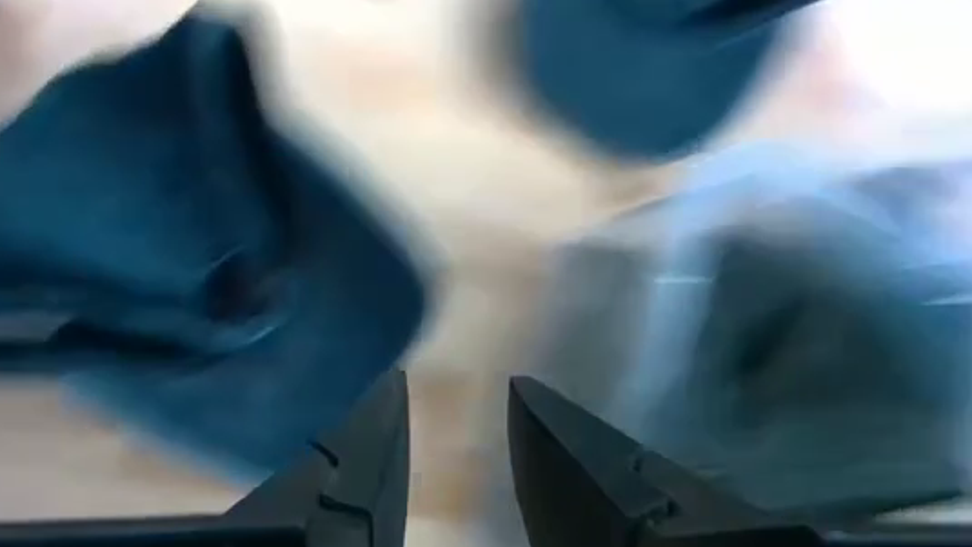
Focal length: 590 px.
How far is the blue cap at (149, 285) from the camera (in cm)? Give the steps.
True size ≈ 16.2 cm
Edges: (31, 375), (314, 162)
Apparent size = √((314 − 31)² + (375 − 162)²) = 354 px
Distance = focal length × true size ÷ apparent size = 590 × 16.2 ÷ 354 = 27.0 cm
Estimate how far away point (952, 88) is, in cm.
41.7
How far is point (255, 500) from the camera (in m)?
0.06
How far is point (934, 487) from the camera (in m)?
0.25
